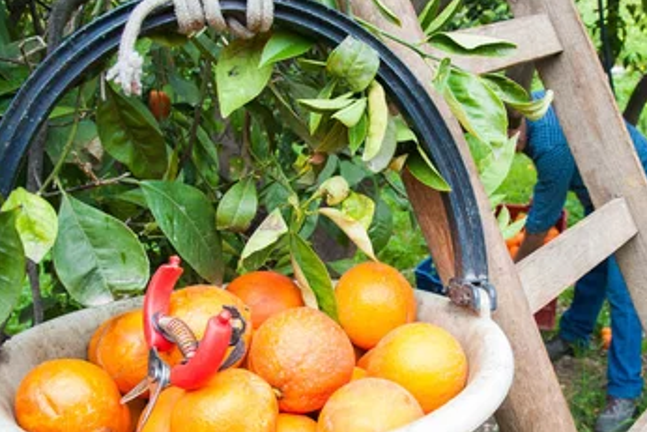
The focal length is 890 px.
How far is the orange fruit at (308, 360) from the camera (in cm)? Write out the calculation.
Endpoints: (266, 319), (327, 400)
Physical size ≈ 10.2 cm
Apparent size = √((327 − 266)² + (400 − 319)²) = 101 px
Depth = focal length × physical size ÷ apparent size = 890 × 10.2 ÷ 101 = 89.9 cm
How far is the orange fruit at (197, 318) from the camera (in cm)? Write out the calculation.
Endpoints: (170, 298), (252, 331)
Physical size ≈ 9.1 cm
Apparent size = √((252 − 170)² + (331 − 298)²) = 88 px
Depth = focal length × physical size ÷ apparent size = 890 × 9.1 ÷ 88 = 92.0 cm
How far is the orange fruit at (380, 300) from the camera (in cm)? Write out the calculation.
Endpoints: (339, 323), (408, 280)
Physical size ≈ 9.2 cm
Apparent size = √((408 − 339)² + (323 − 280)²) = 81 px
Depth = focal length × physical size ÷ apparent size = 890 × 9.2 ÷ 81 = 101.1 cm
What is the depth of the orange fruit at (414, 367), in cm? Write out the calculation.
Endpoints: (383, 337), (462, 390)
Physical size ≈ 9.5 cm
Apparent size = √((462 − 383)² + (390 − 337)²) = 95 px
Depth = focal length × physical size ÷ apparent size = 890 × 9.5 ÷ 95 = 89.0 cm
